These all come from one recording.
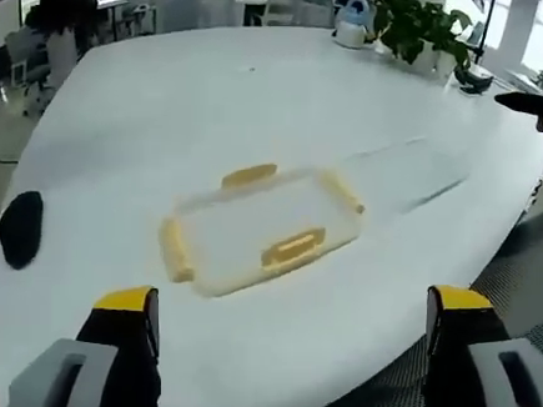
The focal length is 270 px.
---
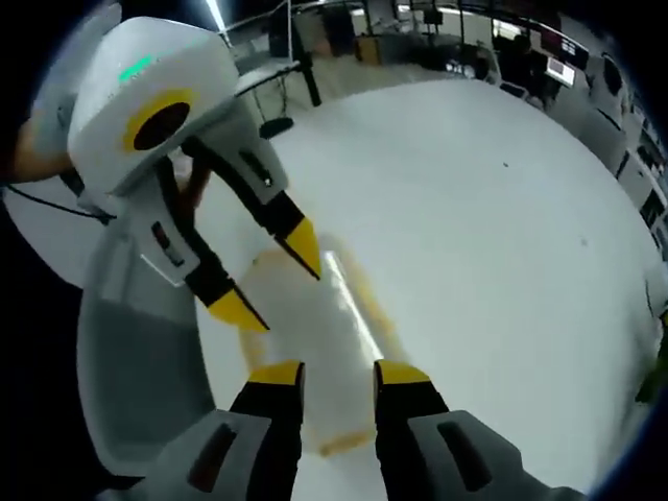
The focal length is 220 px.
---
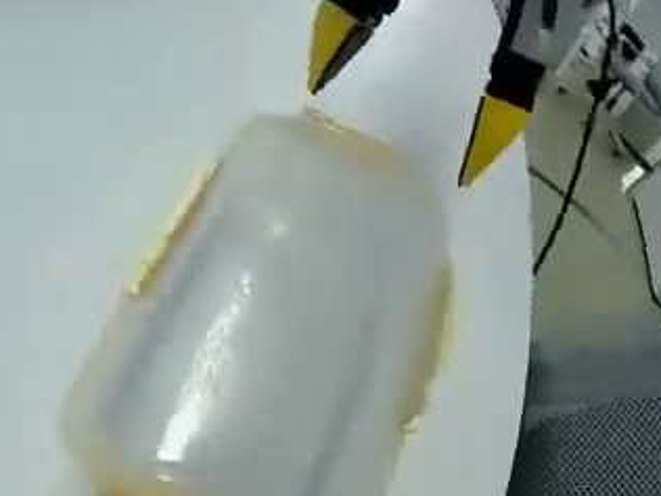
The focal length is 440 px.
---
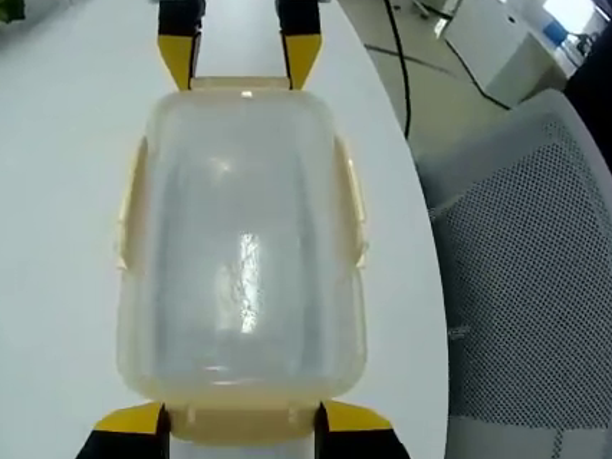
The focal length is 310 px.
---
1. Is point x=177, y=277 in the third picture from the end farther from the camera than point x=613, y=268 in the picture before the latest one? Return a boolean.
False
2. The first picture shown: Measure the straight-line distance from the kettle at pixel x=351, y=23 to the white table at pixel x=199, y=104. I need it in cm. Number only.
75.3
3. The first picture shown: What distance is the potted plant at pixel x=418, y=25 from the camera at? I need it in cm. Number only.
56.4
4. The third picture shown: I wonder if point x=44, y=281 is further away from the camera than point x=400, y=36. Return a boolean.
False
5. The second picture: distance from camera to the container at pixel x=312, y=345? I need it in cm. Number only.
22.9
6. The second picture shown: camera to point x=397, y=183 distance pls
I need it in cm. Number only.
32.3
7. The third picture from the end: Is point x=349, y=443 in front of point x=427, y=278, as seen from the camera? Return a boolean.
True
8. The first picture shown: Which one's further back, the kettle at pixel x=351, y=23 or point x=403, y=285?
kettle at pixel x=351, y=23
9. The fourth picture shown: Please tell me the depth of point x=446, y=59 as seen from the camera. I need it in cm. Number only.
201.5
